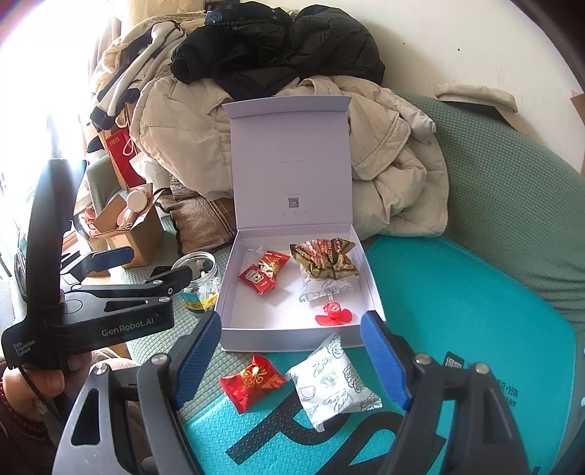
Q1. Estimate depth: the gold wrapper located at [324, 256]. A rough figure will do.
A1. 32 centimeters

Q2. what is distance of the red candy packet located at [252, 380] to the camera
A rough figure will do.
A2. 23 centimeters

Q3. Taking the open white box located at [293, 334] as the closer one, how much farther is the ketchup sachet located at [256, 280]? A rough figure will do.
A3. 11 centimeters

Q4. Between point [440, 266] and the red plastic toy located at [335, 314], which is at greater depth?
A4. Point [440, 266]

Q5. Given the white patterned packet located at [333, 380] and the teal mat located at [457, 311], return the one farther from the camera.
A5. The teal mat

